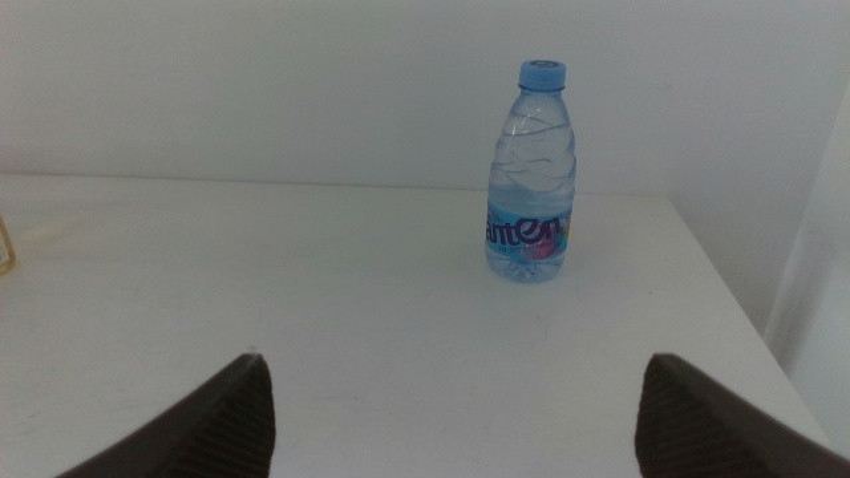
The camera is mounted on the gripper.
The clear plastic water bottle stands 0.16 m high.
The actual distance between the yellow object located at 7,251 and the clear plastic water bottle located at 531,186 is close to 0.42 m.
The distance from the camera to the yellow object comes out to 0.48 m.
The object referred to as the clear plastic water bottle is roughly 0.17 m long.
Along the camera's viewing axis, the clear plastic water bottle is 0.44 m out.
